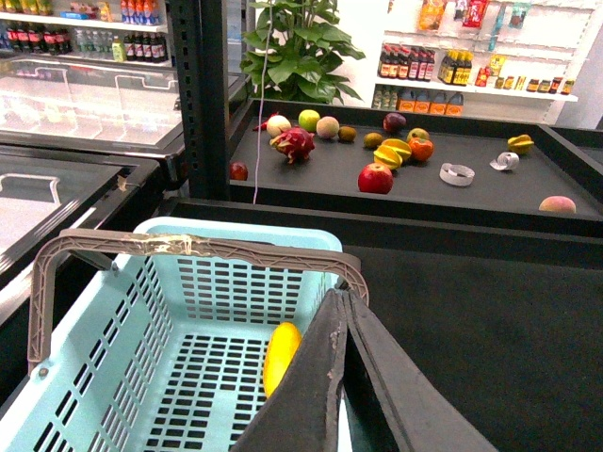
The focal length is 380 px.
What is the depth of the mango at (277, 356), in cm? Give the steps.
Physical size ≈ 9.8 cm
Edges: (263, 385), (293, 324)
Size in pixels = √((293 − 263)² + (385 − 324)²) = 68 px
Distance from the camera = focal length × physical size ÷ size in pixels = 380 × 9.8 ÷ 68 = 54.8 cm
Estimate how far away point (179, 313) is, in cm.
61.0
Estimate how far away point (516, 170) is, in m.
1.302
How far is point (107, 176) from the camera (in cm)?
72.8
